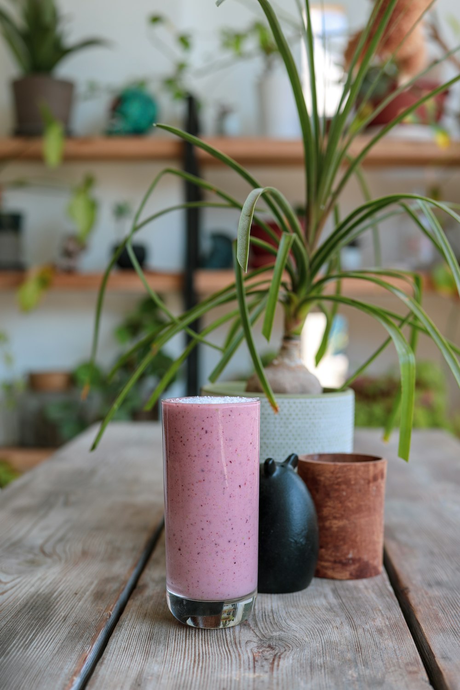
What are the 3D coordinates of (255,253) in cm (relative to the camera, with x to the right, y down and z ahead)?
(10, -34, 242)

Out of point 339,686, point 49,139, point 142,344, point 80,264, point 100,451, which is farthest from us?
point 80,264

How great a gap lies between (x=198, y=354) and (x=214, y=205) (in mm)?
1783

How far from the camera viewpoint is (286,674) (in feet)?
1.31

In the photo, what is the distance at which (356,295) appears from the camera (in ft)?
8.50

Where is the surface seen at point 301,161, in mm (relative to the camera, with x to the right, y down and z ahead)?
(276, -708, 2500)

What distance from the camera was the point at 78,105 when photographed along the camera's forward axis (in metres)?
2.78

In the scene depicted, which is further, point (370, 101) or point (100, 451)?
point (370, 101)

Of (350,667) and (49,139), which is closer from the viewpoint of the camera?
(350,667)

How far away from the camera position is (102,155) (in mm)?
2533

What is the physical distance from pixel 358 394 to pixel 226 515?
187 cm

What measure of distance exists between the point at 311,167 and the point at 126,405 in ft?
6.24

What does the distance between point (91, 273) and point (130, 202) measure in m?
0.49

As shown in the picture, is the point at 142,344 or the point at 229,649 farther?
the point at 142,344

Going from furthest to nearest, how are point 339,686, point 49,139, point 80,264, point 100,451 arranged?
point 80,264 → point 49,139 → point 100,451 → point 339,686

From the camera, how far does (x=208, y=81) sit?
2.79m

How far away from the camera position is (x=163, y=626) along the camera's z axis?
1.53 ft

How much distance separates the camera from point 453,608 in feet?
1.65

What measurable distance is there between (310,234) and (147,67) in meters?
2.34

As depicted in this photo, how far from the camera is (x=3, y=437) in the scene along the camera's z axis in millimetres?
2836

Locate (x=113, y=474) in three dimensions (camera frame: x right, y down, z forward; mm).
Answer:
(-174, 194, 974)

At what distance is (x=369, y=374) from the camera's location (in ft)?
8.91

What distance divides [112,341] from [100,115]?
971 mm
